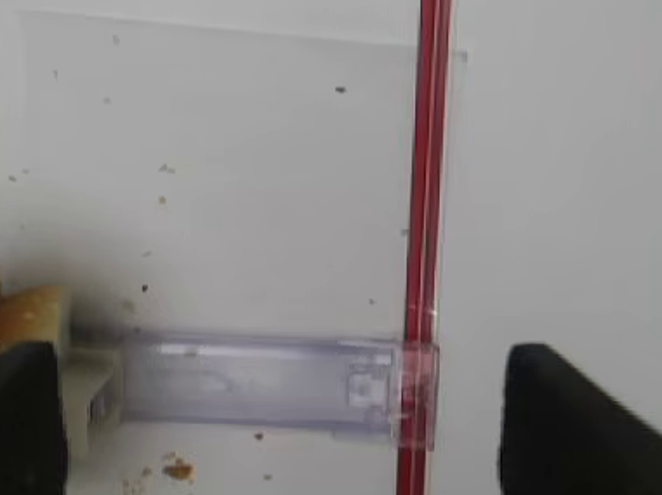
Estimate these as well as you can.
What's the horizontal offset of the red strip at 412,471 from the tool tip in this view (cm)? right 4.8 cm
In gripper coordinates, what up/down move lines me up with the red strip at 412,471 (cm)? down 14.3 cm
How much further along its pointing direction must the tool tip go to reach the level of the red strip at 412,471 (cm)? 15.3 cm
